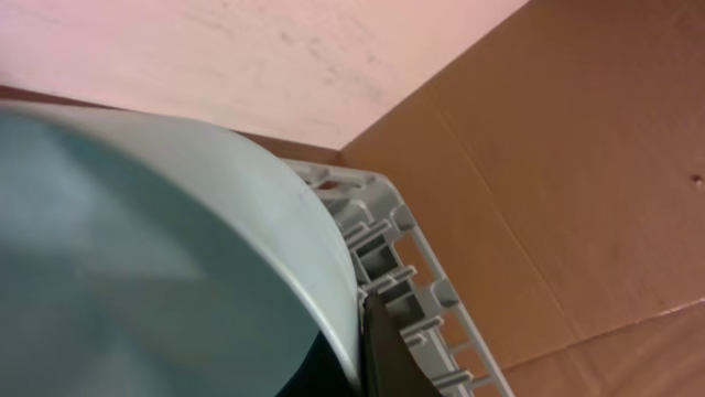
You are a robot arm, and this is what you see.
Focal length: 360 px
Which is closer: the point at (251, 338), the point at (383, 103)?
It looks like the point at (251, 338) is nearer.
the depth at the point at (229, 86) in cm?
Approximately 34.7 cm.
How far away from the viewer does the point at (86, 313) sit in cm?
About 12.0 cm.
